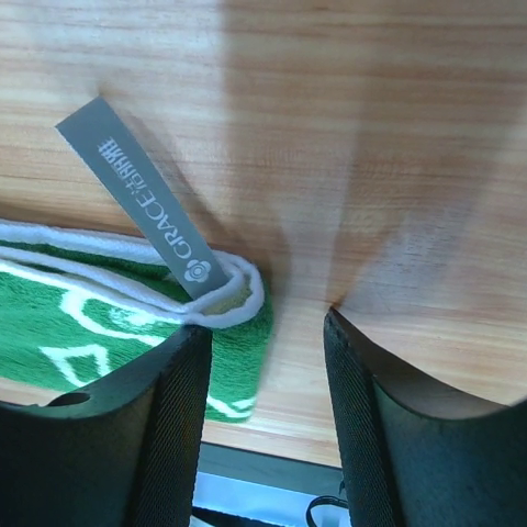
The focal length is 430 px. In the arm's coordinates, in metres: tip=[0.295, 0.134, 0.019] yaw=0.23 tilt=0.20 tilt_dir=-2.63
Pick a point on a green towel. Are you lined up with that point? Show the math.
Green towel: pixel (43, 306)
Where the gripper would land: (268, 319)
Error right in the image ~ -0.078 m
Error up in the image ~ 0.003 m
Image right, in the arm's axes = (cos(yaw), sin(yaw)) = (cos(0.23), sin(0.23)) = (0.974, 0.228)
Image up, in the arm's axes = (-sin(yaw), cos(yaw)) = (-0.228, 0.974)
Move = error right * image right + error up * image up = -0.078 * (0.974, 0.228) + 0.003 * (-0.228, 0.974) = (-0.077, -0.015) m
Goal = tip + move = (0.295, 0.134) + (-0.077, -0.015) = (0.218, 0.119) m
Length of the move = sqrt((-0.077)**2 + (-0.015)**2) = 0.078 m
Lined up (within 0.02 m)? 0.078 >= 0.02, so no
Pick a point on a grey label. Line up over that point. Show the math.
Grey label: pixel (94, 131)
Where the gripper would land: (268, 319)
Error right in the image ~ -0.039 m
Error up in the image ~ 0.073 m
Image right, in the arm's axes = (cos(yaw), sin(yaw)) = (cos(0.23), sin(0.23)) = (0.974, 0.228)
Image up, in the arm's axes = (-sin(yaw), cos(yaw)) = (-0.228, 0.974)
Move = error right * image right + error up * image up = -0.039 * (0.974, 0.228) + 0.073 * (-0.228, 0.974) = (-0.055, 0.062) m
Goal = tip + move = (0.295, 0.134) + (-0.055, 0.062) = (0.240, 0.196) m
Length of the move = sqrt((-0.055)**2 + 0.062**2) = 0.083 m
Lined up to begin with (within 0.02 m)? 0.083 >= 0.02, so no
